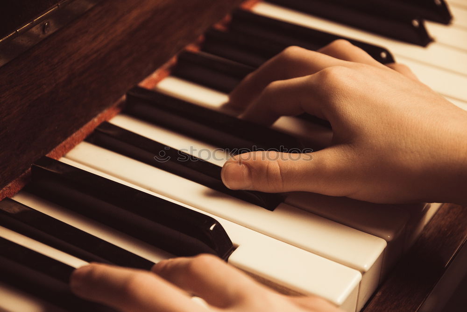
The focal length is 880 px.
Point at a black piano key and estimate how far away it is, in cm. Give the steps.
Position in the image: (129, 210)
Edge pixels: (32, 172), (233, 248)
Size in the image = √((233 - 32)² + (248 - 172)²) = 215 px
Actual size ≈ 8.7 cm
Depth = focal length × actual size / size in the image = 880 × 8.7 / 215 = 35.6 cm
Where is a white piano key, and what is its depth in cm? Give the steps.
Position in the image: (304, 200)
Edge pixels: (112, 119), (404, 233)
Size in the image = √((404 - 112)² + (233 - 119)²) = 313 px
Actual size ≈ 12.9 cm
Depth = focal length × actual size / size in the image = 880 × 12.9 / 313 = 36.3 cm
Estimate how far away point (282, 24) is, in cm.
47.7
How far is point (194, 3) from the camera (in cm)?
45.9
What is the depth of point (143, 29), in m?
0.429
